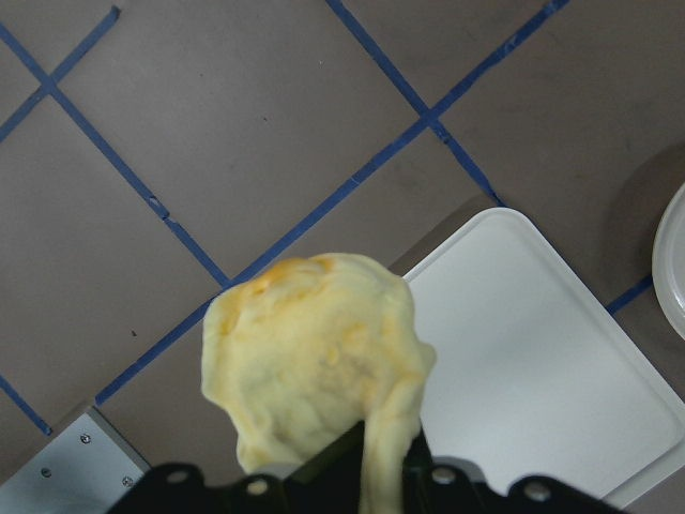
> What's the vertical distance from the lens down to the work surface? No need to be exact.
0.45 m
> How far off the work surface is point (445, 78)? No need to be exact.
0.00 m
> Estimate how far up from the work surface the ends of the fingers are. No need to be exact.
0.30 m
